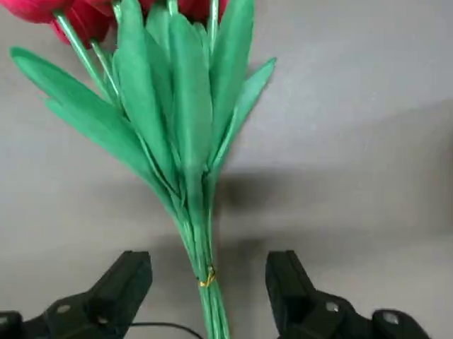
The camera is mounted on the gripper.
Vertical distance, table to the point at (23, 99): 0.000 meters
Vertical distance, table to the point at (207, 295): 0.027 meters
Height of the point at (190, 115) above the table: 0.078 meters
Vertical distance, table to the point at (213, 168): 0.037 meters
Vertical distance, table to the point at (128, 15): 0.099 meters
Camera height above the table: 0.210 meters
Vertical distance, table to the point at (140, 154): 0.056 meters
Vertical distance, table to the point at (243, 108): 0.015 meters
